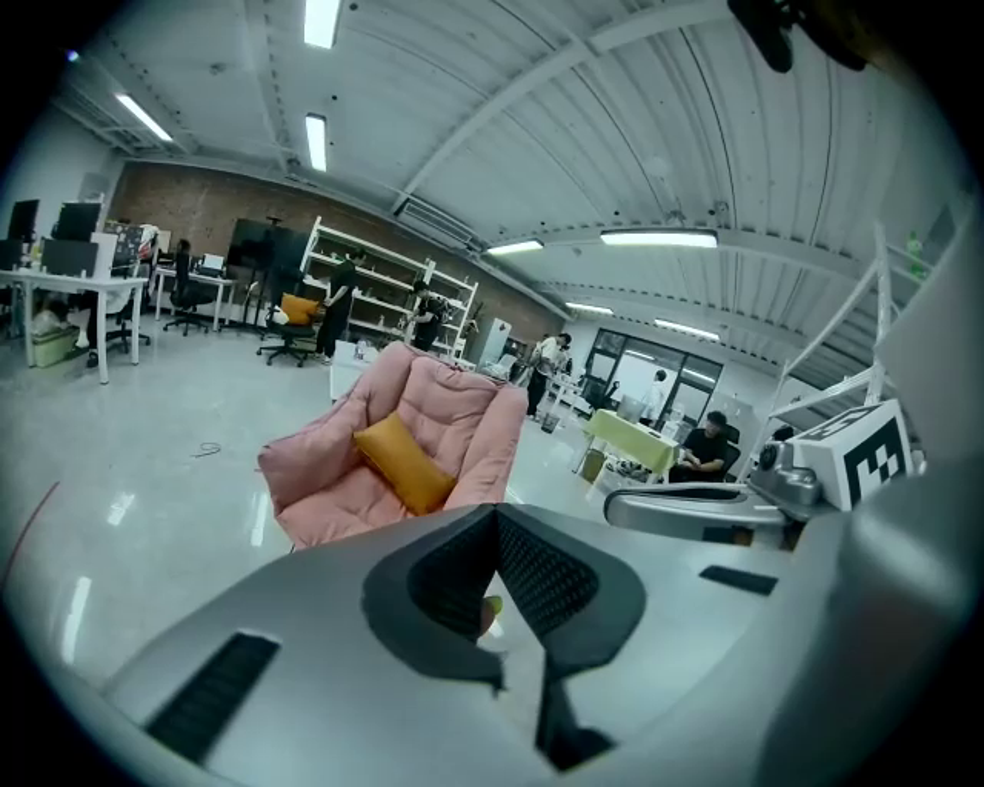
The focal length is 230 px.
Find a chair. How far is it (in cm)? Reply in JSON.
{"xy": [315, 468], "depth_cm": 53.2}
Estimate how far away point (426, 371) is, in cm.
92.9
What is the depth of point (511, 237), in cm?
370.7
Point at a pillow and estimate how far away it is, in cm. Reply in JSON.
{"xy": [402, 461], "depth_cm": 69.1}
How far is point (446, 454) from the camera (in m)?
0.85
